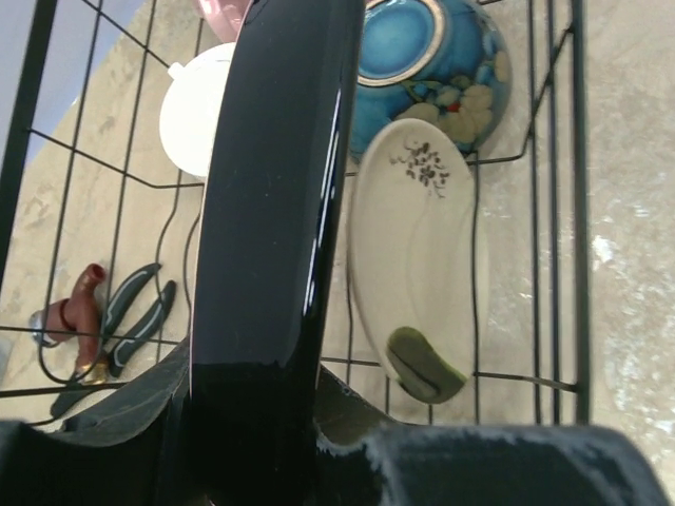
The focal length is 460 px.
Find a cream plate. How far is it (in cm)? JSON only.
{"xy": [412, 197], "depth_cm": 26.7}
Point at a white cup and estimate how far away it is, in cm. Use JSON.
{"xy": [192, 100], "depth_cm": 33.6}
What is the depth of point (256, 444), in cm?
8.4
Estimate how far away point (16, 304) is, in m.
0.488
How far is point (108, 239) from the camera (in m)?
0.449
